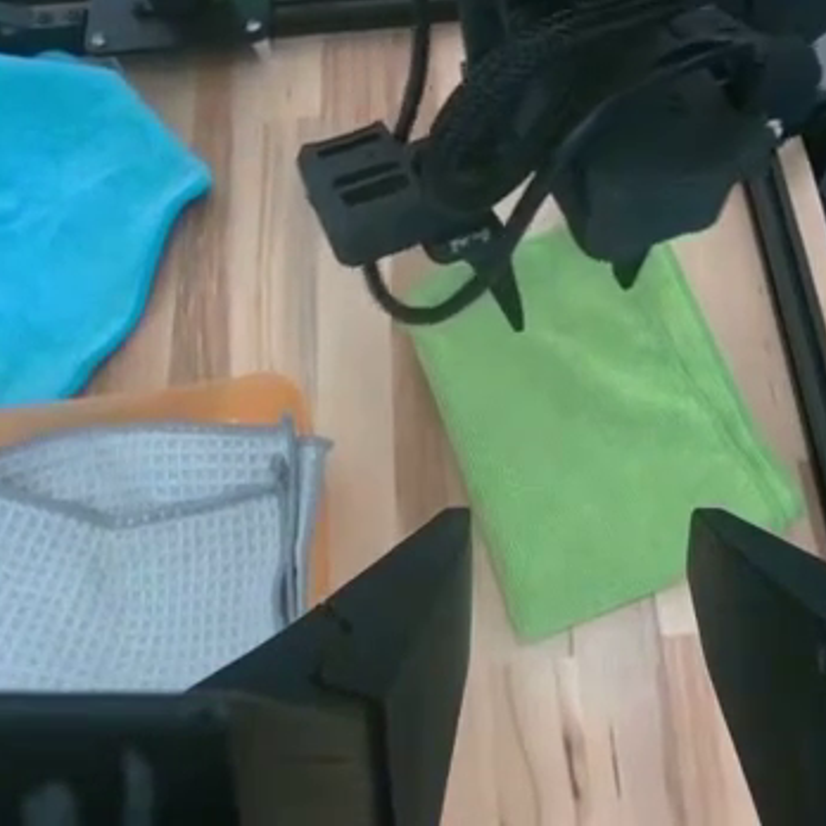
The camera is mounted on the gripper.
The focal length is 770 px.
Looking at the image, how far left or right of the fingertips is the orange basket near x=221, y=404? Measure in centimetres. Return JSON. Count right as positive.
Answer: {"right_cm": -15.8}
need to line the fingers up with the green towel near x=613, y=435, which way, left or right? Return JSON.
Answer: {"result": "right"}
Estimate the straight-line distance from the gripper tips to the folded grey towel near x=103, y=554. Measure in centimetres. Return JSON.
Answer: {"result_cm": 34.3}
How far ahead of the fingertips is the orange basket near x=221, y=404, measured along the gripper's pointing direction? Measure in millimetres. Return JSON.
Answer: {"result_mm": 270}
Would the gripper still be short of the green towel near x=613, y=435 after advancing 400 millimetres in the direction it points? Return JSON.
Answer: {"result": false}
